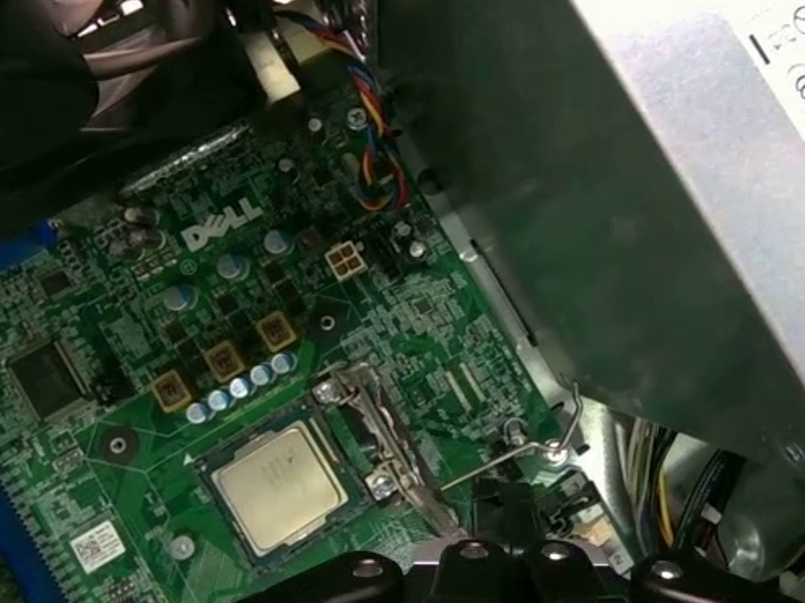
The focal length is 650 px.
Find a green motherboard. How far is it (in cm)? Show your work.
Position in the image: (145, 376)
Edges: (17, 509), (460, 258)
Span in the image = √((460 − 17)² + (509 − 258)²) = 509 px
Actual span ≈ 15.9 cm
Distance = focal length × actual span ÷ span in the image = 650 × 15.9 ÷ 509 = 20.3 cm
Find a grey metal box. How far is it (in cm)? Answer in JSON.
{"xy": [683, 242], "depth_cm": 9.3}
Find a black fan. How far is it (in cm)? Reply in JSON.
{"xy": [69, 91], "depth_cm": 11.9}
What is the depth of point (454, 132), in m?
0.18
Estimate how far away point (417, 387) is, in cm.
21.7
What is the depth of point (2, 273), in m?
0.20
